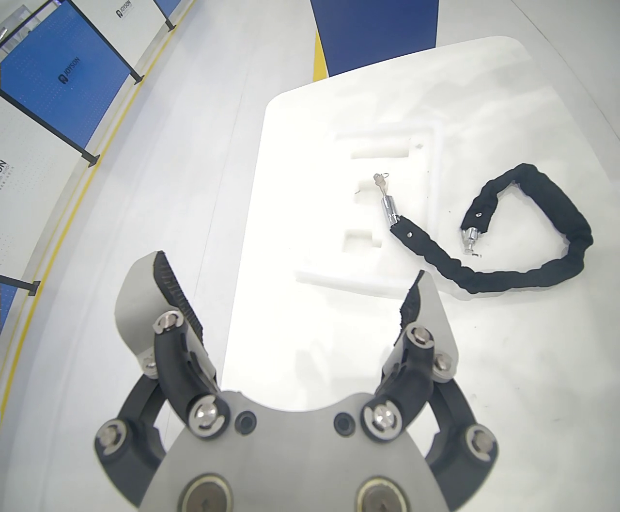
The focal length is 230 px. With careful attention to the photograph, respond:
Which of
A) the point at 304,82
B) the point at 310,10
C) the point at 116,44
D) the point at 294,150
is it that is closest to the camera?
the point at 294,150

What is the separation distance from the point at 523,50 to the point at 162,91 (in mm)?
3413

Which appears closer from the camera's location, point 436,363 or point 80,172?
point 436,363

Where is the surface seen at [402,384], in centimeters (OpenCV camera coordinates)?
(3.2, 3.7, 6.9)

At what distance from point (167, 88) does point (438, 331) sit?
3.62m

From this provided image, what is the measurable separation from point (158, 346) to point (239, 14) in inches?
160.67

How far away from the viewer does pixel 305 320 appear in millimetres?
366

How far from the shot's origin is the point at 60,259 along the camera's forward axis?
204.2 centimetres

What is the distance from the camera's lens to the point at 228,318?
3.889 ft

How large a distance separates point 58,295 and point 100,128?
7.382 feet

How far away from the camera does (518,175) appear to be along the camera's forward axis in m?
0.32

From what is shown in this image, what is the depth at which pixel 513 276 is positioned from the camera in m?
0.27

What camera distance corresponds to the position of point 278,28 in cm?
214.8

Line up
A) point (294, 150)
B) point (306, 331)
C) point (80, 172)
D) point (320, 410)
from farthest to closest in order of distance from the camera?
point (80, 172) > point (294, 150) > point (306, 331) > point (320, 410)

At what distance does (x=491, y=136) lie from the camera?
37.4cm

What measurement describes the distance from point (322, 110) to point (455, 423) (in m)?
0.62

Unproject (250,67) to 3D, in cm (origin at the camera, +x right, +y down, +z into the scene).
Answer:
(-42.6, -176.7, 205.3)

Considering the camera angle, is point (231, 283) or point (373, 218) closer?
point (373, 218)

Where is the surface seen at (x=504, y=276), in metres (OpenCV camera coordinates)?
(0.260, 0.021, 0.278)

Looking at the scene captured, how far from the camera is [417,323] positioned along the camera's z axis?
91 mm

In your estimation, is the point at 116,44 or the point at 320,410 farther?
the point at 116,44

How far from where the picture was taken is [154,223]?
5.606 feet

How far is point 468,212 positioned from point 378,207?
12.9 centimetres
